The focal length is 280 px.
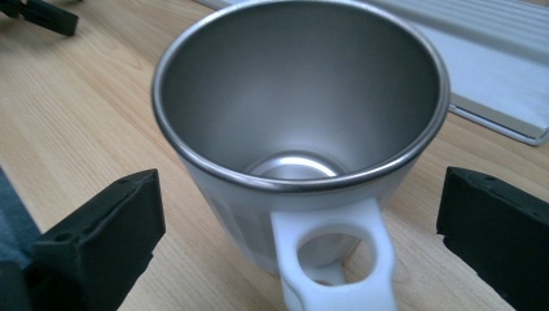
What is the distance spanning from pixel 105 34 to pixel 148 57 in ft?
0.241

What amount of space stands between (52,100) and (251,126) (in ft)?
0.666

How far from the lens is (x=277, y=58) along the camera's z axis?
0.123 meters

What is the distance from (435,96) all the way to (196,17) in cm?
28.8

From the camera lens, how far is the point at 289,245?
65 millimetres

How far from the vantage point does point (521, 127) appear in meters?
0.180

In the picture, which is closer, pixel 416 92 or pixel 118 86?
pixel 416 92

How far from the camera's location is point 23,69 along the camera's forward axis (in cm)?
26.3

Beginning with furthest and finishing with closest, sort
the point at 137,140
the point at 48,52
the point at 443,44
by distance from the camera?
the point at 48,52 → the point at 443,44 → the point at 137,140

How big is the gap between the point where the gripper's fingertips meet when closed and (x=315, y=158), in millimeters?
41

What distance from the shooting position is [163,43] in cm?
27.5

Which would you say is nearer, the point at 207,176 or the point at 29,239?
the point at 207,176

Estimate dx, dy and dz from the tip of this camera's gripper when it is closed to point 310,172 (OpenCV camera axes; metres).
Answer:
(0.010, 0.003, 0.037)

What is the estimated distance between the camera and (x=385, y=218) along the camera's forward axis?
162 mm

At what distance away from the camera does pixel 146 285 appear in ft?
0.479

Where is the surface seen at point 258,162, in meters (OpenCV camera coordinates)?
(-0.008, 0.004, 0.151)

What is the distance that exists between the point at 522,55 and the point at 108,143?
0.317 meters

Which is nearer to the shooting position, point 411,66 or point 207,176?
point 207,176

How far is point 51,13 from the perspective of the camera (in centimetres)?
26.9

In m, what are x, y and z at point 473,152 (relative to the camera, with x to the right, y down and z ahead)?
(0.131, -0.002, 0.184)

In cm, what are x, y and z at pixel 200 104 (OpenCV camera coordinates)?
(-2.9, -2.0, 11.2)

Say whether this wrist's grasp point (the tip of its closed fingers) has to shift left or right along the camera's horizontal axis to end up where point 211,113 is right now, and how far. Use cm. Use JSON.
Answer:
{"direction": "left", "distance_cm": 3.5}

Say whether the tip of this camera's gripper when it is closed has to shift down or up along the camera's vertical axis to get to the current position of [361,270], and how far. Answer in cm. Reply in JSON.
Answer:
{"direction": "down", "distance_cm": 5.3}

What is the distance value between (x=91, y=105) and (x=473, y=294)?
0.936ft

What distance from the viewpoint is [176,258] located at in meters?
0.154

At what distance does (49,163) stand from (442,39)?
0.313 metres

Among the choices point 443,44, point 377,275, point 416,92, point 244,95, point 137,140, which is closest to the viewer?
point 377,275
